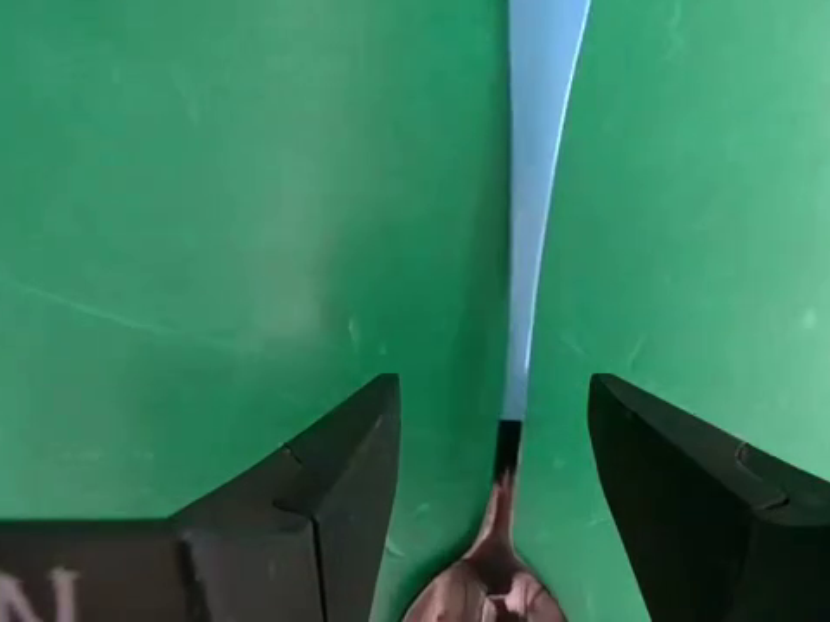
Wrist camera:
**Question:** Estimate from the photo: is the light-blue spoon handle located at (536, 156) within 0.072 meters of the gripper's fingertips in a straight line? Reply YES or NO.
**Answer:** YES

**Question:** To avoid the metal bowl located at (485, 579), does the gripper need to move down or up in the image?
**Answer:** Up

